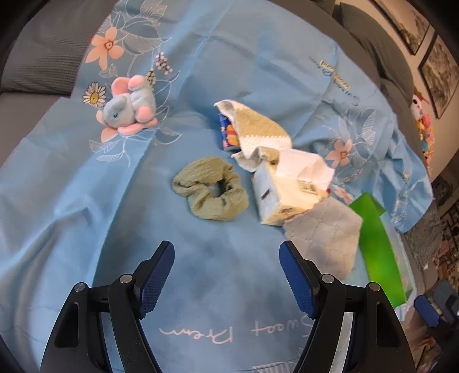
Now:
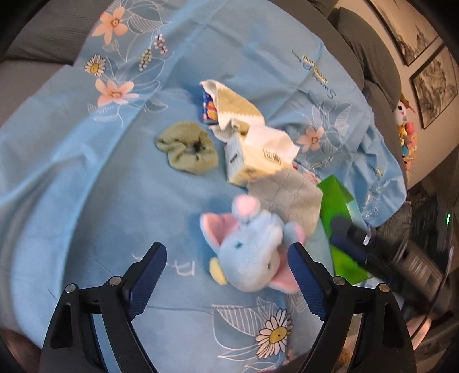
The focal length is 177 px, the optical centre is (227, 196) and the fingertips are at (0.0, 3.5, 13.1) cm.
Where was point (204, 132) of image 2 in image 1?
[228, 167]
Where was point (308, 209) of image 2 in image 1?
[348, 240]
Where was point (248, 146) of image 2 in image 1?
[280, 178]
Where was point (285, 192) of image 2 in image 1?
[324, 227]
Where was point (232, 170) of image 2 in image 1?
[265, 209]
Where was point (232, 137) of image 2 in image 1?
[260, 167]
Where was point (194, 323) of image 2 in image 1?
out of view
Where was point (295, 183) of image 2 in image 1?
[335, 215]
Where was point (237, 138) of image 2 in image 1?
[267, 169]
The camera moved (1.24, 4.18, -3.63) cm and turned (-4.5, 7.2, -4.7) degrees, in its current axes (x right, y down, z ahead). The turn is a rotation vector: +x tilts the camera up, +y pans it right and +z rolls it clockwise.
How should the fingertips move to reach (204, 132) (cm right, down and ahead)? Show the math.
Match in image 1: (228, 167)
Lens distortion: too large to triangulate
Depth by eye ≈ 26.6 cm
Right of the camera ≈ -3.6 cm
Down from the camera ≈ -10.0 cm
Offset = (right, down, depth) − fingertips = (-3.6, -10.0, 26.6) − (0.0, 3.5, 13.1) = (-3.6, -13.5, 13.5) cm
If I closed now, would that point be between the fingertips? no
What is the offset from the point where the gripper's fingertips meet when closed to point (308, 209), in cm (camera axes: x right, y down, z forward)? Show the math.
Match in image 1: (348, 240)
Lens distortion: too large to triangulate
Depth by eye ≈ 29.7 cm
Right of the camera ≈ 14.7 cm
Down from the camera ≈ 2.4 cm
Offset = (right, down, depth) − fingertips = (14.7, 2.4, 29.7) − (0.0, 3.5, 13.1) = (14.7, -1.1, 16.6) cm
If I closed now, would that point be between the fingertips? no
